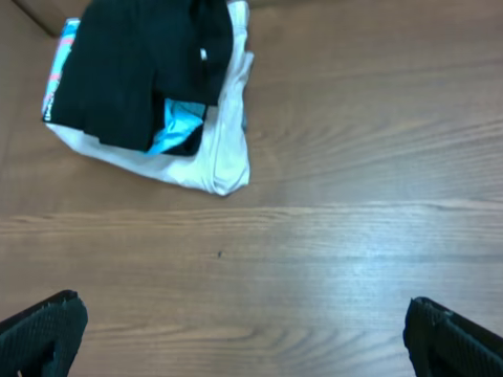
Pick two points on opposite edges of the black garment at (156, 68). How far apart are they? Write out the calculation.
Physical size ≈ 18.0 cm
Endpoints: (76, 38), (219, 93)
Apparent size = sqrt((219 - 76)^2 + (93 - 38)^2) = 153 px
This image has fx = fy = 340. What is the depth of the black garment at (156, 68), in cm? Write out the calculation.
Distance = focal length * physical size / apparent size = 340 * 18.0 / 153 = 40.0 cm
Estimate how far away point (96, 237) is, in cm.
52.1
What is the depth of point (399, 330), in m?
0.405
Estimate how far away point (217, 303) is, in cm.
45.5
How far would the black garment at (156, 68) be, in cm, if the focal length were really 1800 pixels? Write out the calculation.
Distance = focal length * physical size / apparent size = 1800 * 18.0 / 153 = 211.8 cm
